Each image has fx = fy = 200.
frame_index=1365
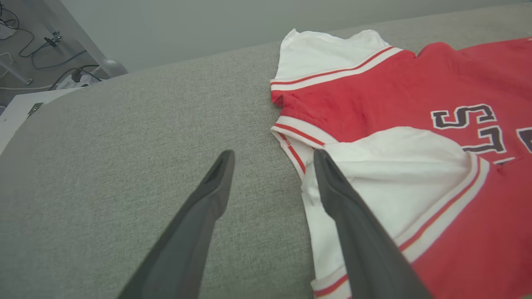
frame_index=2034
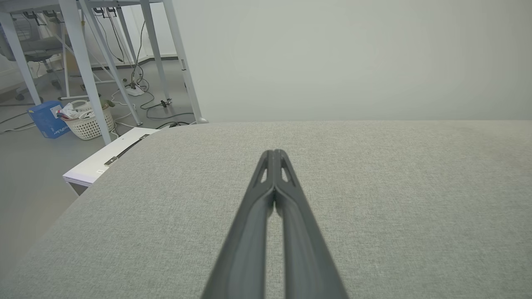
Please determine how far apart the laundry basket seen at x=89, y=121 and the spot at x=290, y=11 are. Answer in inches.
Roughly 50.4 in

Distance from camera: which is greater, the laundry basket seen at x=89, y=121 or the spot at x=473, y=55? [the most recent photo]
The laundry basket seen at x=89, y=121

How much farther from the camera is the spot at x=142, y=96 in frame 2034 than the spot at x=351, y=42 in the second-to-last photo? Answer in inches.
60.0 in

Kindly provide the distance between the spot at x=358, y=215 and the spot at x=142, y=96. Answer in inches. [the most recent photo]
Roughly 79.6 in

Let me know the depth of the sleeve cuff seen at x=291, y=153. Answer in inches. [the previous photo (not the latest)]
Roughly 7.1 in

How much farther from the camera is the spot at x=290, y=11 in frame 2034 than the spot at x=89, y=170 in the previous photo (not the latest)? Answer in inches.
13.5 in

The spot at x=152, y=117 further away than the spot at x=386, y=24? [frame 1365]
No

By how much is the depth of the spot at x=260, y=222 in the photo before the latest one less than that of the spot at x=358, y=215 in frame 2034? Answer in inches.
3.5 in

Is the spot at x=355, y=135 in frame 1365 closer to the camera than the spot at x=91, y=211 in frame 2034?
Yes

